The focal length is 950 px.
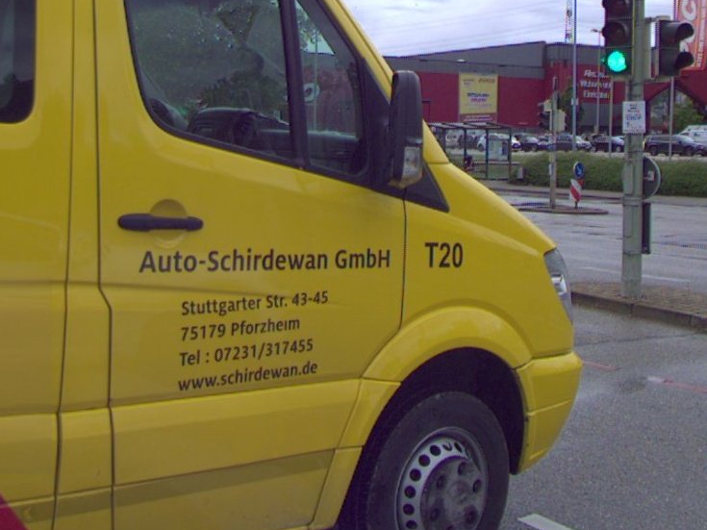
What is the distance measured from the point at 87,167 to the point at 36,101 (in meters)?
0.20

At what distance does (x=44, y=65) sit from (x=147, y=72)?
267 mm

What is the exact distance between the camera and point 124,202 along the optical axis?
7.92 feet

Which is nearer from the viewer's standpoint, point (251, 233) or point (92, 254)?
point (92, 254)

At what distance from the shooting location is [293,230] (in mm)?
2792

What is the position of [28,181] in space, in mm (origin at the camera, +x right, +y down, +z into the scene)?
(-798, -193, 2248)

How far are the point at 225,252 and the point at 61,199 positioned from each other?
52 centimetres

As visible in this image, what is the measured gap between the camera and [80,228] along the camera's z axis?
233 centimetres

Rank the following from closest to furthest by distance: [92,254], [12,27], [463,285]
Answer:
1. [12,27]
2. [92,254]
3. [463,285]

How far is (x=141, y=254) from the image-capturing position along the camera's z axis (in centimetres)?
248

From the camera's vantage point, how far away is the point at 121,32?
7.89 ft

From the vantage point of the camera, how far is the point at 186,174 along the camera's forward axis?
2.54 m

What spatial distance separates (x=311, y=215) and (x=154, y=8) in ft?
2.52

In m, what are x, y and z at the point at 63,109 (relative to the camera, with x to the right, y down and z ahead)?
(-0.73, -0.37, 2.30)

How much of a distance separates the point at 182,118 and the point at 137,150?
0.52 feet

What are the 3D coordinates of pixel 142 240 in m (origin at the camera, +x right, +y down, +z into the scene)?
(-0.56, -0.06, 2.46)

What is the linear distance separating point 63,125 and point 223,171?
19.4 inches

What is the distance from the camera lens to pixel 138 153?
2.45 metres

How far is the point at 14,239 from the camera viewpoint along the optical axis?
2240mm

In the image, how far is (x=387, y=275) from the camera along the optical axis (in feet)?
9.98

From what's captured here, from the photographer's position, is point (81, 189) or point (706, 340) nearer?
point (81, 189)

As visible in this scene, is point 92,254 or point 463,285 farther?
point 463,285

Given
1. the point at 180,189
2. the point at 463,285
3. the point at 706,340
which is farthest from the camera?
the point at 706,340
